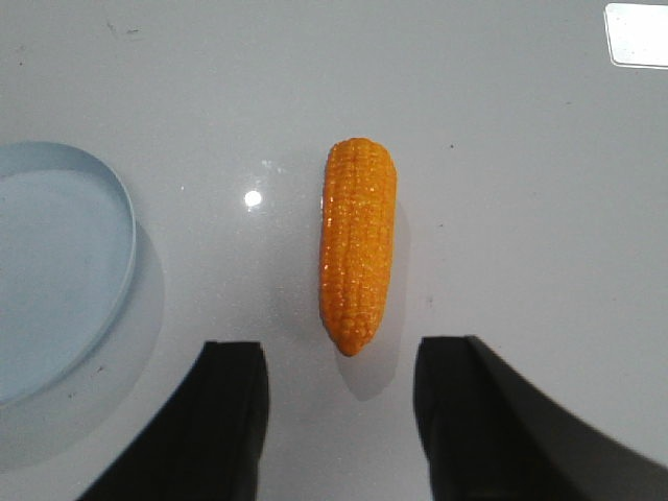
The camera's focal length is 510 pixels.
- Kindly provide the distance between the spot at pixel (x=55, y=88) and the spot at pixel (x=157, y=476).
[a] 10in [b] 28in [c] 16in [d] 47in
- [c]
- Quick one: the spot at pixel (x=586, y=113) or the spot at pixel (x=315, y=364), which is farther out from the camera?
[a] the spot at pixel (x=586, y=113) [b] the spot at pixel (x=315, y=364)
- [a]
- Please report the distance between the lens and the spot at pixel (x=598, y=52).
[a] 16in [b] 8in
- [a]
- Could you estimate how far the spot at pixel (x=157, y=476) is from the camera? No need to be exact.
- 3in
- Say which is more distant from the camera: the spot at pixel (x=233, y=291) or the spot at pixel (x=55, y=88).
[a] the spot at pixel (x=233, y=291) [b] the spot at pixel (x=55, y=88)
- [b]
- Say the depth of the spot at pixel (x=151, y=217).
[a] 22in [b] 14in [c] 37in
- [b]
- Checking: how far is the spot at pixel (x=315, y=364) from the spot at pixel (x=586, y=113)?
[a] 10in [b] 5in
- [a]
